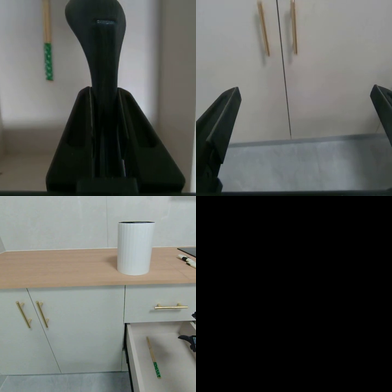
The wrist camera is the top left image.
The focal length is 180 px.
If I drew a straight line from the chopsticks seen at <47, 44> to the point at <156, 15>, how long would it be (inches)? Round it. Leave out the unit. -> 8
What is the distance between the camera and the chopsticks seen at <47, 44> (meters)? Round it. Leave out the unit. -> 0.32
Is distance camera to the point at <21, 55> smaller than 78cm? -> yes
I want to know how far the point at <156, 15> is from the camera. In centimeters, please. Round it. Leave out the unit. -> 33
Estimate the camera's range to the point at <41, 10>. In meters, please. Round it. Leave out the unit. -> 0.31
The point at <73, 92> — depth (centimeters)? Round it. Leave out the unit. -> 35
